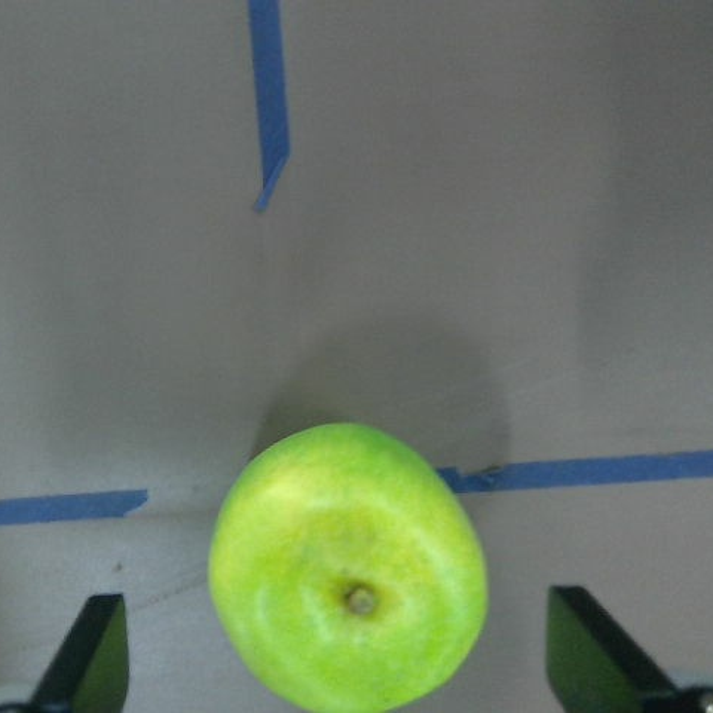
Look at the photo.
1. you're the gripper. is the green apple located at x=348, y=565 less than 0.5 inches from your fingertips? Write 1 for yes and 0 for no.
0
